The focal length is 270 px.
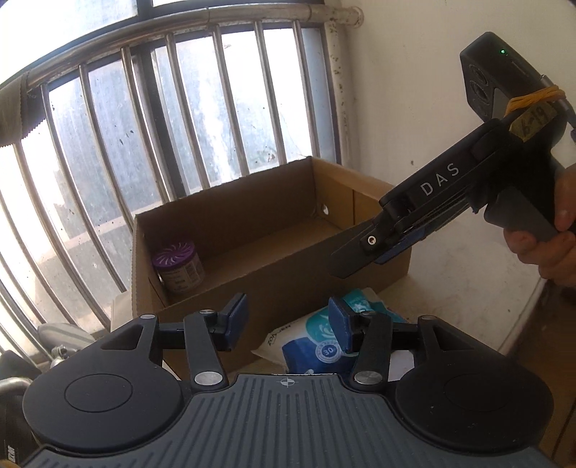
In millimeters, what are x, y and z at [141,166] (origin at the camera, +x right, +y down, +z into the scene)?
(-410, -188, 643)

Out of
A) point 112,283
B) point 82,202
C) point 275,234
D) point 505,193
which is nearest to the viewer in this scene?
point 505,193

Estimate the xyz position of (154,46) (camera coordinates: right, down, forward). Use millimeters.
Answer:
(-359, -492, 509)

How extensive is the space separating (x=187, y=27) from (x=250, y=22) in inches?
6.76

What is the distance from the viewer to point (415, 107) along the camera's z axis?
0.661 m

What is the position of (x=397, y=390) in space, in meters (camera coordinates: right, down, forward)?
(0.025, 0.037, 0.055)

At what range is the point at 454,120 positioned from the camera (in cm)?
57.0

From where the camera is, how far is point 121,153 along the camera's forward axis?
59.5cm

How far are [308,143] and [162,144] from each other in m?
0.459

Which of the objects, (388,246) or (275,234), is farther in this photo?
(275,234)

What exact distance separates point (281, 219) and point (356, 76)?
650 mm

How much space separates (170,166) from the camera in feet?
2.279

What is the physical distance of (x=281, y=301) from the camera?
0.256 m

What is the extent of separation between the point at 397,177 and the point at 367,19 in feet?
1.776

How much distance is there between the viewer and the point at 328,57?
71.8cm

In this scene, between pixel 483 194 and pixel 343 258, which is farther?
pixel 343 258

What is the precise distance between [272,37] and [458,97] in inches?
21.37

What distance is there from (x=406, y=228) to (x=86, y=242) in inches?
32.55

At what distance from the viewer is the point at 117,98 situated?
1.724ft

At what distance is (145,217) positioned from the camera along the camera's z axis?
1.203ft

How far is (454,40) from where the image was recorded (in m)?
0.439

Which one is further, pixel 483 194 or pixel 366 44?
pixel 366 44

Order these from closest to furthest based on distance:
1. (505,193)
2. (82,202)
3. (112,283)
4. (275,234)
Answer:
1. (505,193)
2. (275,234)
3. (82,202)
4. (112,283)
